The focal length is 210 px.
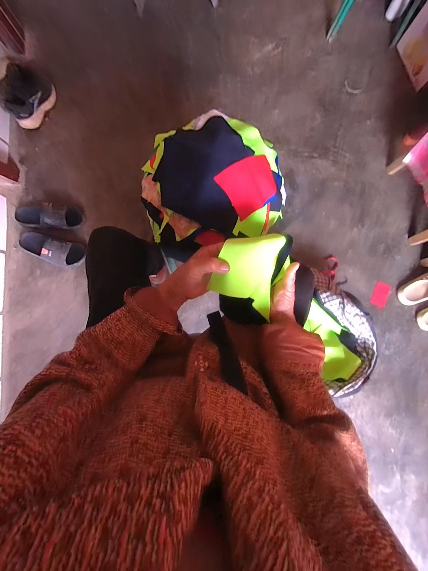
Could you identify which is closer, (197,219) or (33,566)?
(33,566)

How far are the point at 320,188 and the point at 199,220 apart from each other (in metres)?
0.792

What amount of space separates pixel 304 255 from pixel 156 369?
794 mm

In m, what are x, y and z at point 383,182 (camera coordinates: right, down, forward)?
(0.770, -0.465, 0.944)

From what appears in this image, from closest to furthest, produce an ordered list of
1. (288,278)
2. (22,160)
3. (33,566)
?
(33,566)
(288,278)
(22,160)

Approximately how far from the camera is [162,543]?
0.114 meters

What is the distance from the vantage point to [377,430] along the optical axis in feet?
2.601

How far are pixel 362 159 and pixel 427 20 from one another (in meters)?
0.620

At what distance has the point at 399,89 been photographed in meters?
0.982

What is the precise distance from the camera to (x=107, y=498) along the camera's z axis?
12.8 centimetres

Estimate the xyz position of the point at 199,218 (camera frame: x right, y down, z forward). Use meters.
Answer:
(-0.027, -0.131, 0.406)

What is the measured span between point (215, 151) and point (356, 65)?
1.238m

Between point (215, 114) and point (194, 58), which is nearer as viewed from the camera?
point (215, 114)

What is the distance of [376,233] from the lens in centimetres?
91.3

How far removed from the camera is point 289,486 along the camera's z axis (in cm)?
21.9

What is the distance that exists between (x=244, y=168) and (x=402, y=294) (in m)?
0.889

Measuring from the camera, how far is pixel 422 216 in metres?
0.896

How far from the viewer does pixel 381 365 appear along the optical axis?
0.839 metres

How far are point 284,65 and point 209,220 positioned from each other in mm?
1212

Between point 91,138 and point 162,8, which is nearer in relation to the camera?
point 91,138

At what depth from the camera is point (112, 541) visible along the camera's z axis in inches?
4.45

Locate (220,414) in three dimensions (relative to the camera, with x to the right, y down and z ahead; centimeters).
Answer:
(0.7, 14.3, 23.1)

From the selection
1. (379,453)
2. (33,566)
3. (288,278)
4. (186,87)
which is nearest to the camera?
(33,566)
